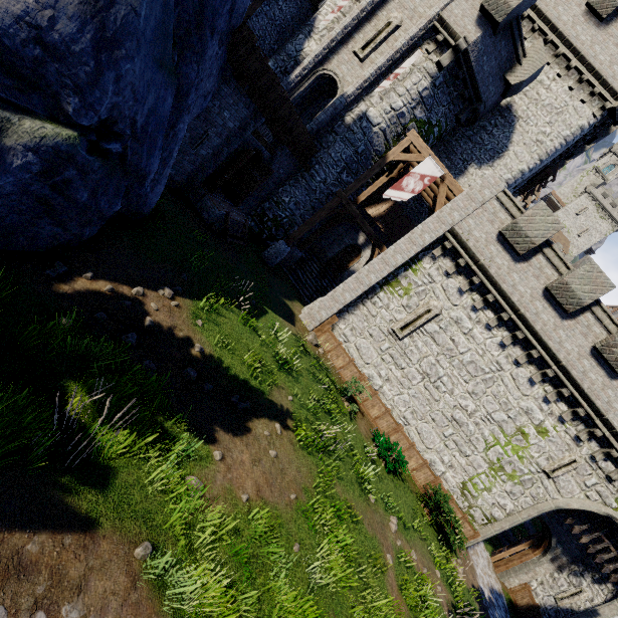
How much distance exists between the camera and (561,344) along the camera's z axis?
13.7m

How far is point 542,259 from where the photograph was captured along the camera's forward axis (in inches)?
536

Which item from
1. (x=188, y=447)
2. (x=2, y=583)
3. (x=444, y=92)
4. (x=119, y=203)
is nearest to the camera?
(x=2, y=583)

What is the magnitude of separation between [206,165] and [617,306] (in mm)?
73031

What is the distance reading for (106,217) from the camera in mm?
6991

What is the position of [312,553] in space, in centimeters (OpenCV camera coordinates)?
(6, 540, 719)

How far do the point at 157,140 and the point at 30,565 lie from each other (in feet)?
26.1

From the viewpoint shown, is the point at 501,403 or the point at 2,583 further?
the point at 501,403

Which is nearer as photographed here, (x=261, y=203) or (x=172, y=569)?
(x=172, y=569)

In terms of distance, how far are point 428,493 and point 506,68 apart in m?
21.4

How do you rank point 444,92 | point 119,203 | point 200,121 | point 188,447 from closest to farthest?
point 188,447, point 119,203, point 200,121, point 444,92

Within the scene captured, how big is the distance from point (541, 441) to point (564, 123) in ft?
57.7

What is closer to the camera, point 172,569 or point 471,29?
point 172,569

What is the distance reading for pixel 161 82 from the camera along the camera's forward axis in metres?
6.77

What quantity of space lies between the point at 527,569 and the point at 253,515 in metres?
19.1

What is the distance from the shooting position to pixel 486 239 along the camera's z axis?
46.2 feet

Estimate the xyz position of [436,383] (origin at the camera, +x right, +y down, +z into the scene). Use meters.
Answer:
(6.10, 3.55, 15.52)

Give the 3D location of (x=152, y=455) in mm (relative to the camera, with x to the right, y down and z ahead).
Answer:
(-2608, 2431, 5339)

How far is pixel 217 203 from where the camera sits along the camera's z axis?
45.8ft

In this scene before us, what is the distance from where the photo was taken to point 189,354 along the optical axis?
7.75m

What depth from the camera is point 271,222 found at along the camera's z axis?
1941 cm

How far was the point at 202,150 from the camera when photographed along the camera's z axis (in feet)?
40.7

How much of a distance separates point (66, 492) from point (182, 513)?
1560 mm
